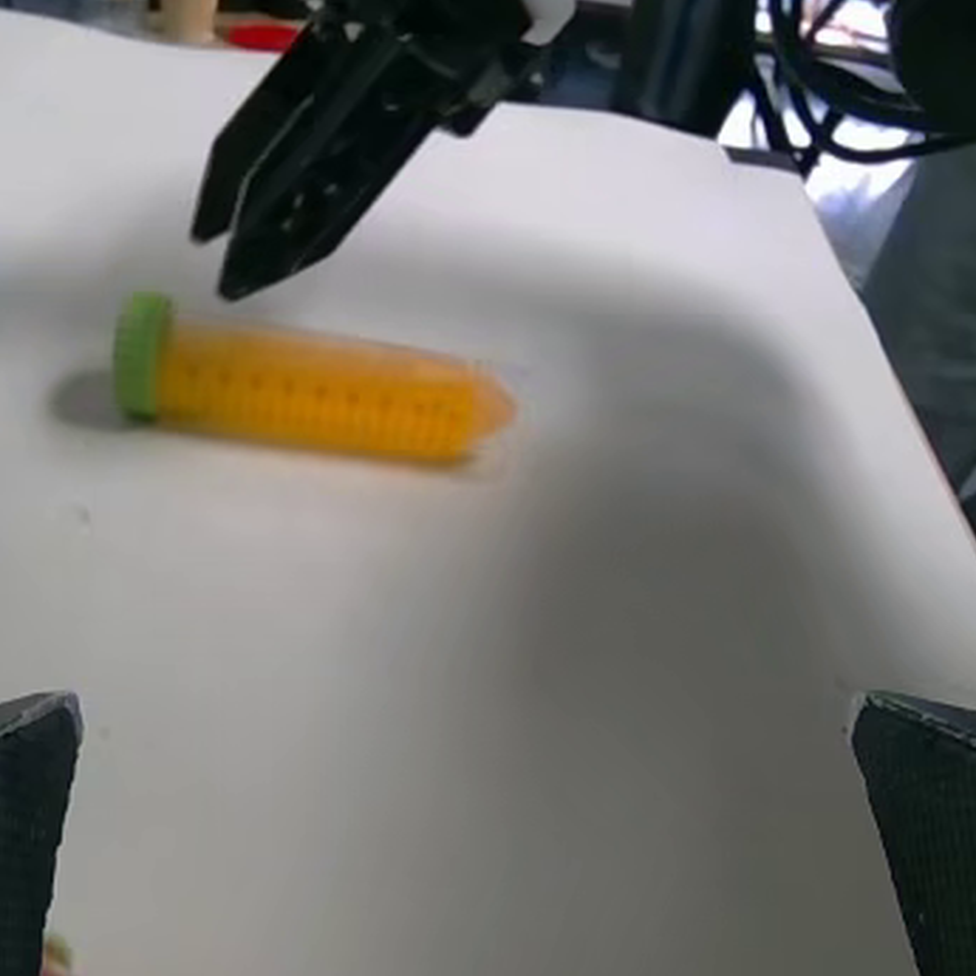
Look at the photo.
Q: How far back from the lens is the yellow tube @ (287, 388)? Tell me briefly.
A: The depth of the yellow tube @ (287, 388) is 13 inches.
Q: Compute the real length of the yellow tube @ (287, 388). Tell me briefly.
A: In real life, the yellow tube @ (287, 388) is about 4 inches long.
